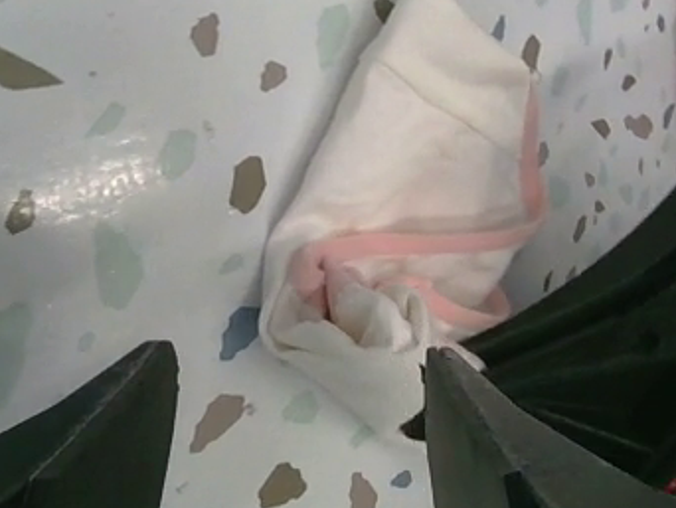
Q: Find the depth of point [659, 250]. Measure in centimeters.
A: Around 23.8 centimeters.
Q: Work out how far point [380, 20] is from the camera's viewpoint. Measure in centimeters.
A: Around 24.0 centimeters.
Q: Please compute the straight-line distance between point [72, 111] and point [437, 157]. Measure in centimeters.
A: Around 11.7 centimeters.
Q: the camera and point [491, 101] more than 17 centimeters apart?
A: Yes.
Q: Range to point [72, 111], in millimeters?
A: Around 176 millimeters.
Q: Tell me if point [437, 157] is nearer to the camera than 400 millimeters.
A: Yes.
